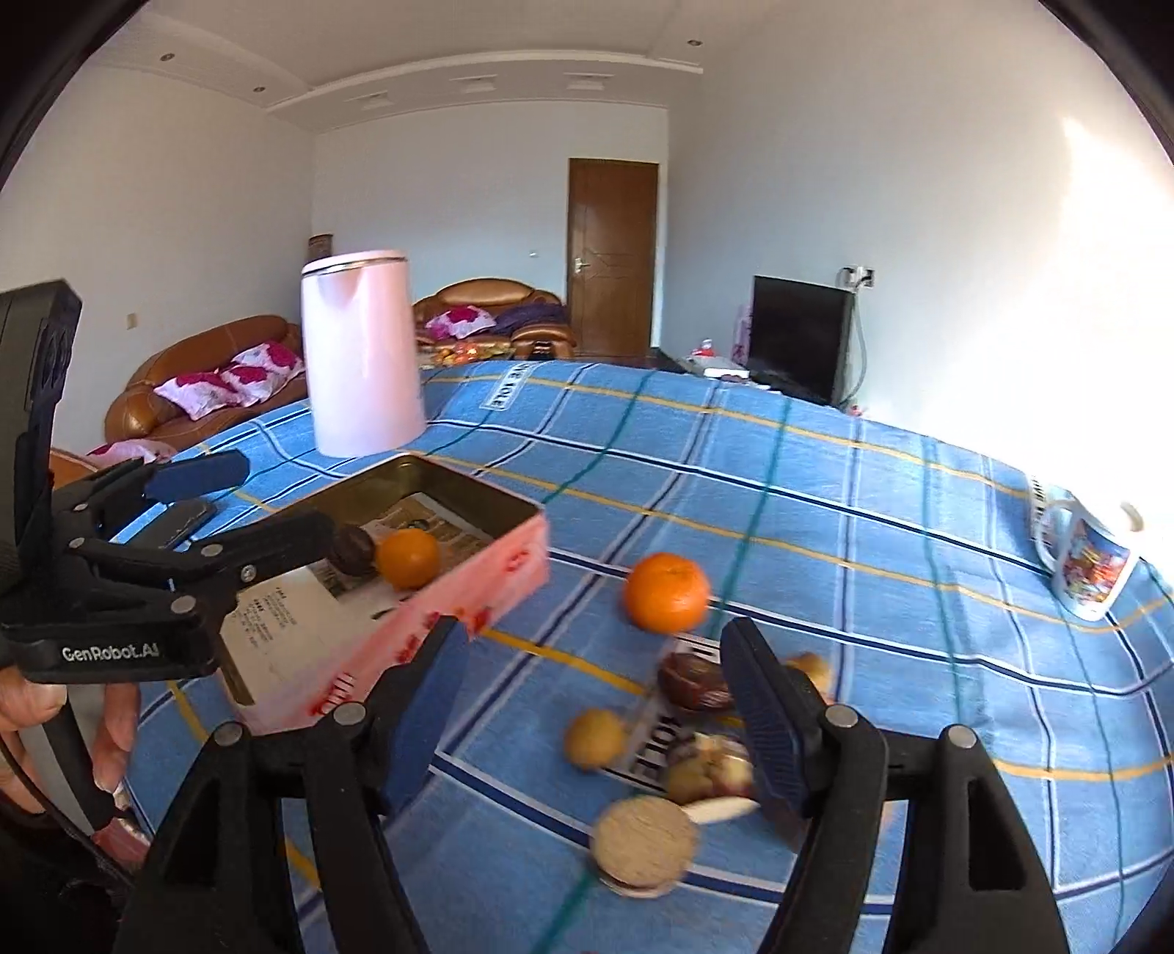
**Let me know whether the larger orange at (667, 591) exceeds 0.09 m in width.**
No.

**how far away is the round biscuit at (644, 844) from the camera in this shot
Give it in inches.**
4.5 in.

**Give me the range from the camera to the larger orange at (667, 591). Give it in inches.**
8.9 in.

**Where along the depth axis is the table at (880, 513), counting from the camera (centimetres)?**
33.9 cm.

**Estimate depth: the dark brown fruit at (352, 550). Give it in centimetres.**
26.0 cm.

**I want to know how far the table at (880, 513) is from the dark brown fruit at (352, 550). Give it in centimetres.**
41.5 cm.

